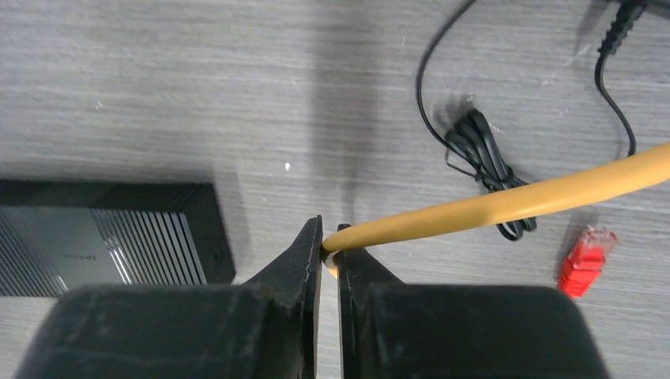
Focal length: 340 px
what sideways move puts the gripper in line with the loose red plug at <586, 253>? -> Right by 4.8 in
